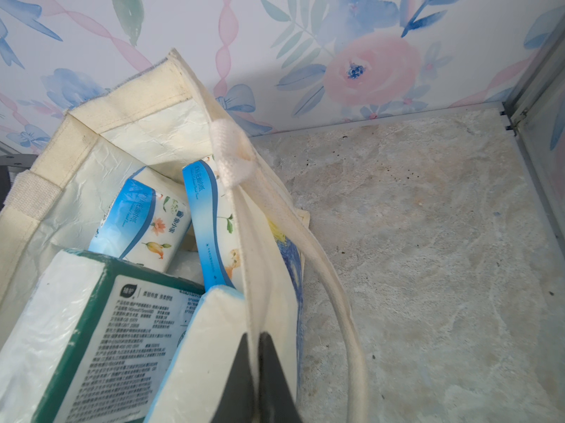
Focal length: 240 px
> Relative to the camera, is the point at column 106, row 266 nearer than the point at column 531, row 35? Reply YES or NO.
YES.
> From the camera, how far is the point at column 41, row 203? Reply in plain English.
Seen from the camera, the point at column 41, row 203 lies at a depth of 7.9in.
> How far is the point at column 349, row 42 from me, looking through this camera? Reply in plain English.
The point at column 349, row 42 has a depth from the camera of 14.6in.
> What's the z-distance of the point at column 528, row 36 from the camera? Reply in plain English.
Relative to the camera, the point at column 528, row 36 sits at a depth of 14.4in.
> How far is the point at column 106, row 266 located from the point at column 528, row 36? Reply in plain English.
From the point at column 106, row 266 to the point at column 528, row 36 it is 22.1in.
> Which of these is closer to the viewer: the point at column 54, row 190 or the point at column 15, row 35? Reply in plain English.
When the point at column 54, row 190 and the point at column 15, row 35 are compared by distance to the camera, the closer is the point at column 54, row 190.
